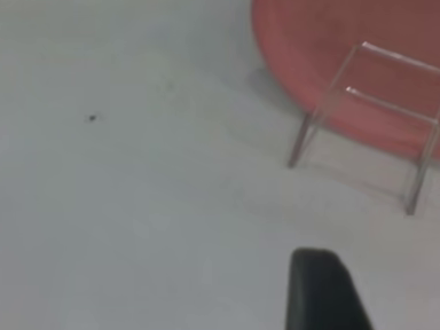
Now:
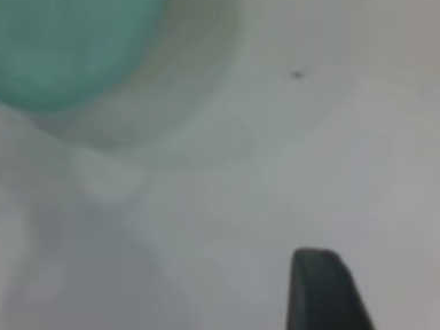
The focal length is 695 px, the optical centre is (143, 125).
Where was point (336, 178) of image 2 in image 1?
[113, 200]
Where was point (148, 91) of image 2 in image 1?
out of view
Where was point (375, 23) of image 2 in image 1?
[160, 82]
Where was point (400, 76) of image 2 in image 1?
[174, 126]
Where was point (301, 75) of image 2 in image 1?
[97, 113]
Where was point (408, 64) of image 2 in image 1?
[181, 118]
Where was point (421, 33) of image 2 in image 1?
[193, 96]
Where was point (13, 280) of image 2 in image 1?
out of view
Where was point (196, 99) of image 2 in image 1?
[0, 119]
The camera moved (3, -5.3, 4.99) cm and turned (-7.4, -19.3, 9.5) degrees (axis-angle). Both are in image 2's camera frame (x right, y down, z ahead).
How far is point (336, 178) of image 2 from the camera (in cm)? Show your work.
Same point in image 1: (113, 200)
Lens distortion: small
Without the rotation = (113, 200) rotated by (7.4, 19.3, -9.5) degrees = (358, 95)
Shift in y = 95 − 178 = -83 px
Pixels from centre = 95 − 125 = -30 px
Depth = (focal length × move down − pixels from centre × move ahead) ÷ shift = (695 × (-5.3) − (-30) × 4.99) ÷ (-83) = (-3683.5 − (-149.7)) ÷ (-83) = -3533.8 ÷ (-83) = 42.6 cm
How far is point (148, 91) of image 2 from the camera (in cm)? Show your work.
Same point in image 1: out of view, so can't triangulate
Depth by eye ≈ 50.4 cm
